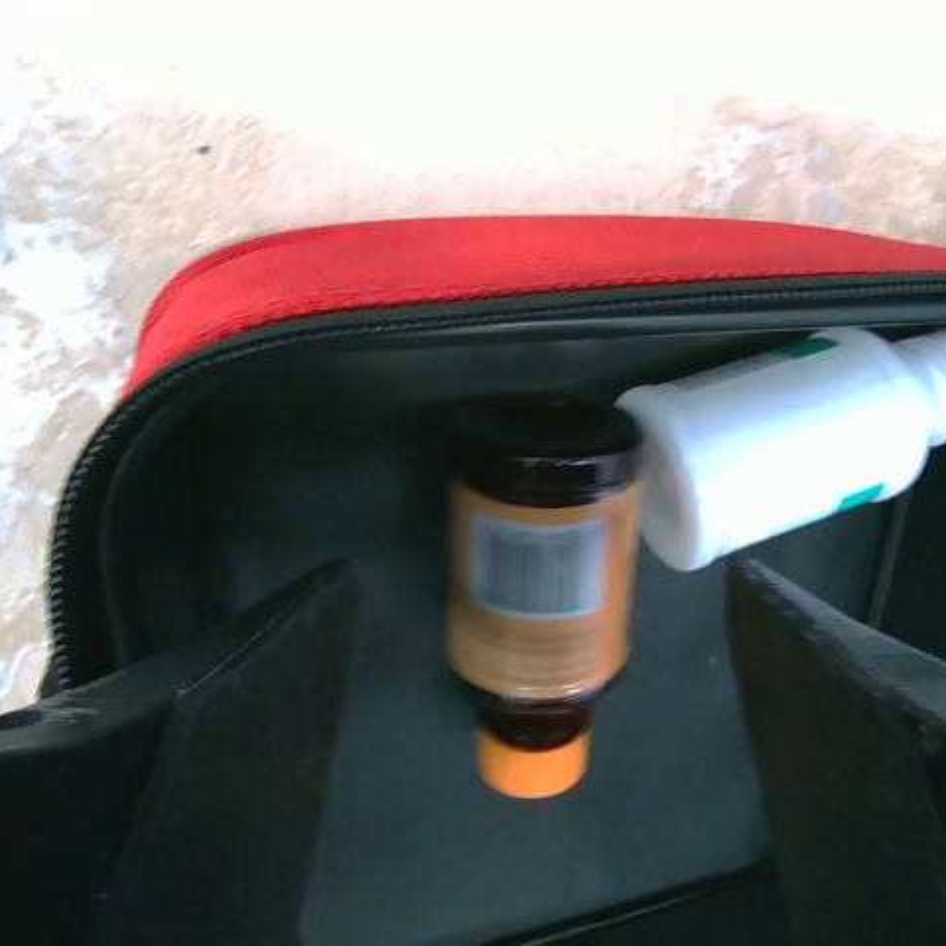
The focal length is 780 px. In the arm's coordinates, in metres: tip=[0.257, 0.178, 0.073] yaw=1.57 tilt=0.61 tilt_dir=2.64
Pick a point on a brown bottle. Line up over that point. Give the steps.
Brown bottle: at (546, 491)
Where the gripper would land: (518, 546)
Gap right in the image ≈ 0.005 m
Gap up in the image ≈ 0.013 m
Image right, in the arm's axes = (cos(yaw), sin(yaw)) = (cos(1.57), sin(1.57)) = (0.001, 1.000)
Image up, in the arm's axes = (-sin(yaw), cos(yaw)) = (-1.000, 0.001)
Move = gap right · image right + gap up · image up = 0.005 · (0.001, 1.000) + 0.013 · (-1.000, 0.001) = (-0.013, 0.005) m
Goal = tip + move = (0.257, 0.178) + (-0.013, 0.005) = (0.244, 0.183) m
Distance to move = √((-0.013)² + 0.005²) = 0.014 m
Lined up before the move (within 0.02 m)? 0.014 < 0.02, so yes
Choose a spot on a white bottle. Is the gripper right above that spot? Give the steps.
White bottle: at (765, 444)
Where the gripper would land: (518, 546)
Gap right in the image ≈ 0.057 m
Gap up in the image ≈ 0.017 m
Image right, in the arm's axes = (cos(yaw), sin(yaw)) = (cos(1.57), sin(1.57)) = (0.001, 1.000)
Image up, in the arm's axes = (-sin(yaw), cos(yaw)) = (-1.000, 0.001)
Move = gap right · image right + gap up · image up = 0.057 · (0.001, 1.000) + 0.017 · (-1.000, 0.001) = (-0.017, 0.057) m
Goal = tip + move = (0.257, 0.178) + (-0.017, 0.057) = (0.240, 0.235) m
Distance to move = √((-0.017)² + 0.057²) = 0.059 m
Lined up (within 0.02 m)? 0.059 ≥ 0.02, so no
